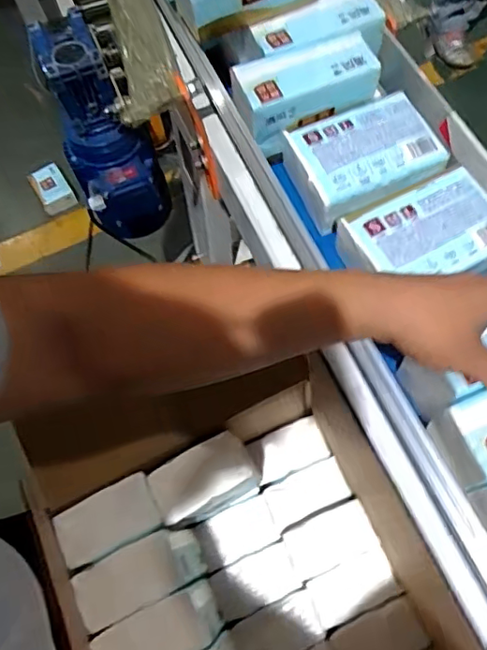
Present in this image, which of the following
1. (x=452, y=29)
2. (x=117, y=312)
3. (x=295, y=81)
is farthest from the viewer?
(x=452, y=29)

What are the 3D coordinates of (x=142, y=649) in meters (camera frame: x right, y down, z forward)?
(-0.079, 0.259, 0.456)

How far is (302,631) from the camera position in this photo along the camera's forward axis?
543 mm

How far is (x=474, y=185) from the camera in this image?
441 mm

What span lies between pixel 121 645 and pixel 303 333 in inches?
12.58

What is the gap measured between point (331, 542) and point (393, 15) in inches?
20.83

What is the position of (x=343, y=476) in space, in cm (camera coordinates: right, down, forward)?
(10.9, 16.3, 59.4)

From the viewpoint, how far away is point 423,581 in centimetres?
49.0

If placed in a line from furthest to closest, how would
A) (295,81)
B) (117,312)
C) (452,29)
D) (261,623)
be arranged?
(452,29), (261,623), (295,81), (117,312)

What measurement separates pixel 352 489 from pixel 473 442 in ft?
0.90

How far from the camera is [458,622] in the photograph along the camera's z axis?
459 mm

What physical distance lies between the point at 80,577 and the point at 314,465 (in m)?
0.25

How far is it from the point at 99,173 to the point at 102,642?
0.61 metres

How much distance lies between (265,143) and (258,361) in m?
0.24

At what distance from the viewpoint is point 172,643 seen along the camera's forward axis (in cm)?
45.4

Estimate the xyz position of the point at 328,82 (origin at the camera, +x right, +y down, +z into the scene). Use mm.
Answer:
(70, -200, 443)

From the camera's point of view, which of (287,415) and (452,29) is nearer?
(287,415)

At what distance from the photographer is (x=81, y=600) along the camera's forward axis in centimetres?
47.7

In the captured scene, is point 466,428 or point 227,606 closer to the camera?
point 466,428

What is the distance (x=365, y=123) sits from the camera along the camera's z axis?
46.7 cm

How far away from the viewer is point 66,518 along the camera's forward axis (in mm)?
503

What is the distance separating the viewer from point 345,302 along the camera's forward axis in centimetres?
30.6

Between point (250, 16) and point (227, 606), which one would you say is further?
point (227, 606)
